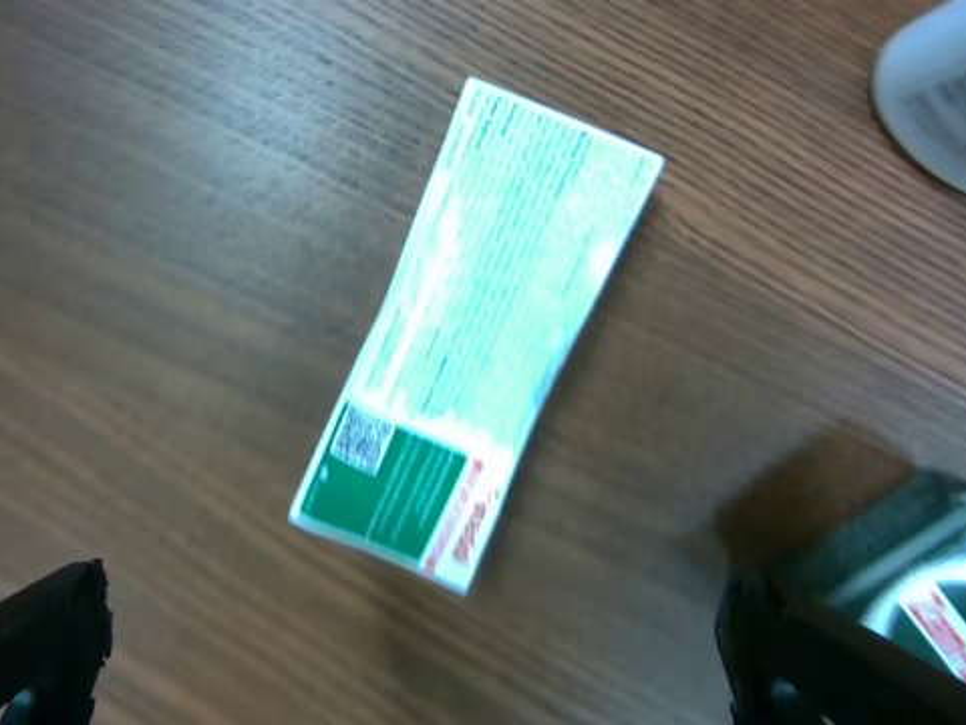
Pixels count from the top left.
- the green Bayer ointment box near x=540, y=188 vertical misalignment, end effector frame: Up by 4 cm.
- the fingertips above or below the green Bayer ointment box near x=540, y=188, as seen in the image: Below.
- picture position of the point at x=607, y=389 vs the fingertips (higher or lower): Higher.
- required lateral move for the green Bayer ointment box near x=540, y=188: Right.
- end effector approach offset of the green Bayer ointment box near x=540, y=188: 9 cm.
